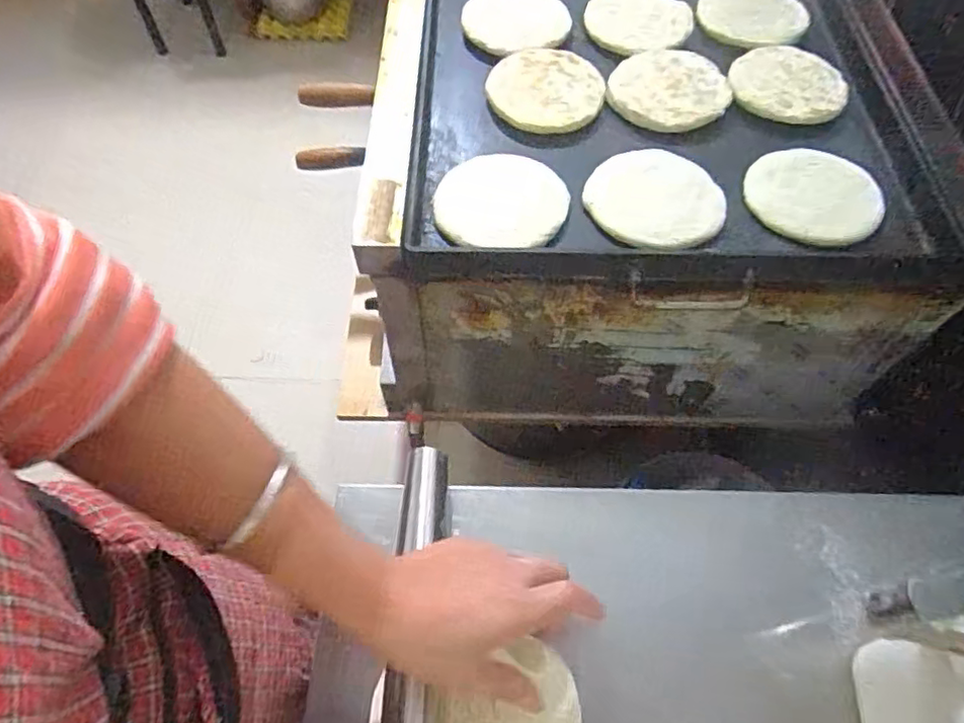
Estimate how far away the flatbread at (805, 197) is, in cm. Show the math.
Edges: (744, 176), (884, 217)
Real span ≈ 14.4 cm
Span in pixels = √((884 − 744)² + (217 − 176)²) = 146 px
Focal length ≈ 620 px
Distance = focal length × real span / span in pixels = 620 × 14.4 / 146 = 61.2 cm
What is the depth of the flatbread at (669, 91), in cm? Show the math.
Edges: (607, 88), (732, 95)
Real span ≈ 13.8 cm
Span in pixels = √((732 − 607)² + (95 − 88)²) = 125 px
Distance = focal length × real span / span in pixels = 620 × 13.8 / 125 = 68.4 cm
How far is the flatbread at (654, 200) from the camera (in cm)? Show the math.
Edges: (581, 201), (726, 201)
Real span ≈ 14.2 cm
Span in pixels = 726 − 581 = 145 px
Distance = focal length × real span / span in pixels = 620 × 14.2 / 145 = 60.7 cm
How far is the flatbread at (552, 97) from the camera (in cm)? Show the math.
Edges: (484, 91), (605, 91)
Real span ≈ 13.2 cm
Span in pixels = 605 − 484 = 121 px
Distance = focal length × real span / span in pixels = 620 × 13.2 / 121 = 67.6 cm
